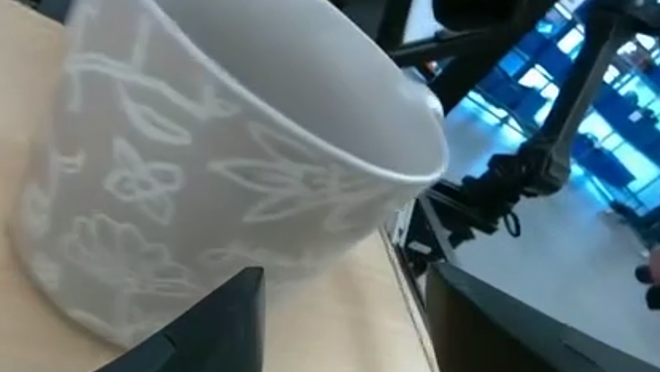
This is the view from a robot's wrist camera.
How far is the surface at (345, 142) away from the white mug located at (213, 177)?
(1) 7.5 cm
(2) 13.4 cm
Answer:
1
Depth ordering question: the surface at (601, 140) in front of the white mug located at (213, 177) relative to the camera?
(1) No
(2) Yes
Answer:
1
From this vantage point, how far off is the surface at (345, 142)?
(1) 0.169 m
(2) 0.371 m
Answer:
1
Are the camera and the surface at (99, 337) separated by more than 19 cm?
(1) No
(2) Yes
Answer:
1
